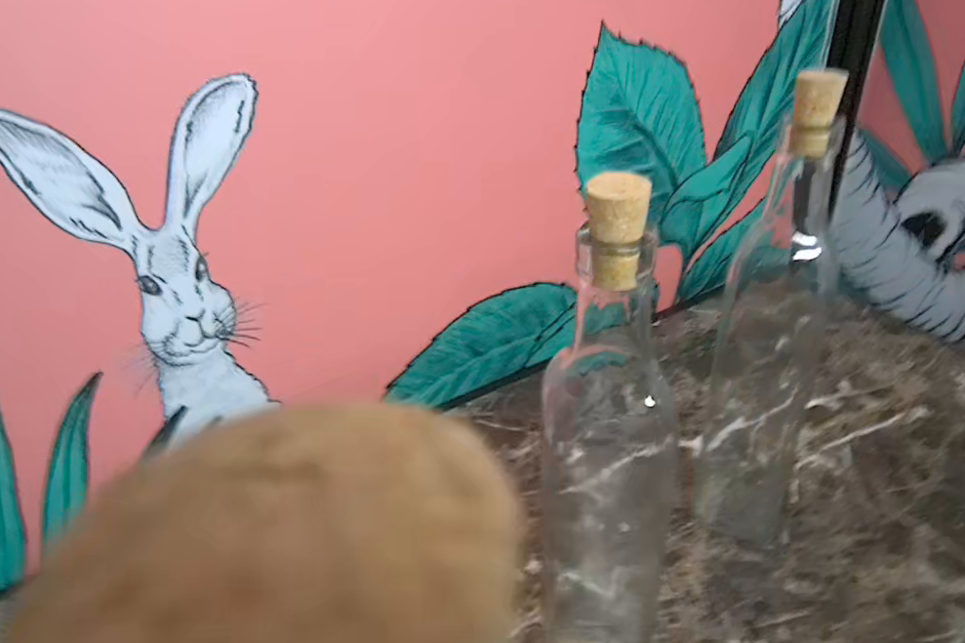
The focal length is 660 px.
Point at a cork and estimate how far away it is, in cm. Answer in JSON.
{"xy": [614, 190], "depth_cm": 23.0}
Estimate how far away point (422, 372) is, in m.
0.597
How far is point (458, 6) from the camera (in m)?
0.478
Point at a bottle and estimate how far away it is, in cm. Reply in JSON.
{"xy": [784, 272], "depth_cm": 34.9}
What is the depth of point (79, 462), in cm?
47.4
